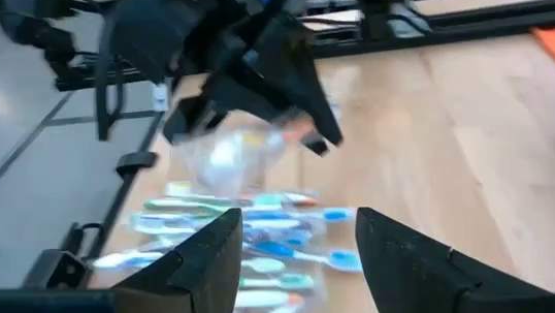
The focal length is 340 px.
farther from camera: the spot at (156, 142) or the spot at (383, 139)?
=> the spot at (156, 142)
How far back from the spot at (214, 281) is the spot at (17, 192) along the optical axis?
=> around 62.5 inches
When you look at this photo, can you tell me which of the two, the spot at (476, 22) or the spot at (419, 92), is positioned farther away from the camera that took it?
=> the spot at (476, 22)
